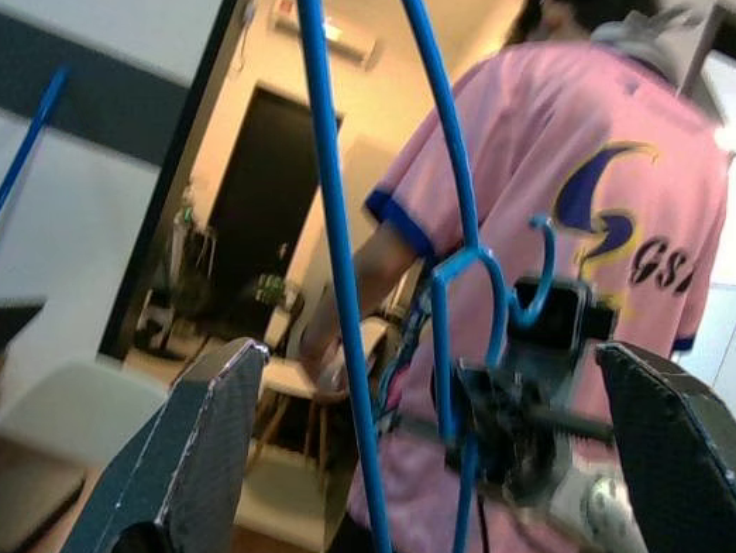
(1) Quick one: depth of the surface at (110,466) (inches)? Reply in plain English.
Solution: The camera is 2.9 inches from the surface at (110,466).
(2) Quick one: depth of the surface at (661,466) (inches)? Reply in plain English.
Solution: The camera is 3.3 inches from the surface at (661,466).
(3) Quick one: depth of the surface at (568,375) (inches)? Reply in plain English.
Solution: The camera is 12.2 inches from the surface at (568,375).
(4) Quick one: depth of the surface at (162,415) (inches)? Reply in plain English.
Solution: The camera is 3.2 inches from the surface at (162,415).
